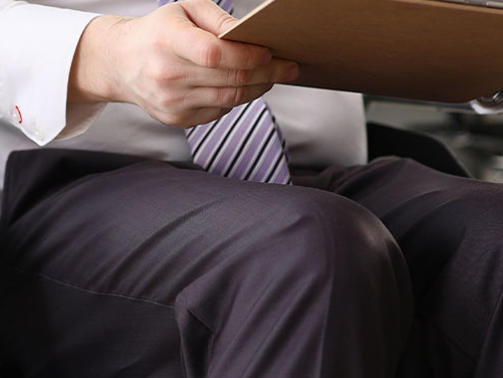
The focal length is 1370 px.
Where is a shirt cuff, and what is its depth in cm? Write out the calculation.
Pixel: (36, 71)
Edge pixels: (27, 3), (44, 144)
Apparent size = sqrt((44 - 27)**2 + (144 - 3)**2) = 142 px
Actual size ~ 11.0 cm
Depth = focal length * actual size / apparent size = 1370 * 11.0 / 142 = 106.1 cm
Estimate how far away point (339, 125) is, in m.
1.26
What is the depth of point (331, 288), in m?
0.87
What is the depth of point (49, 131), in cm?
107.6
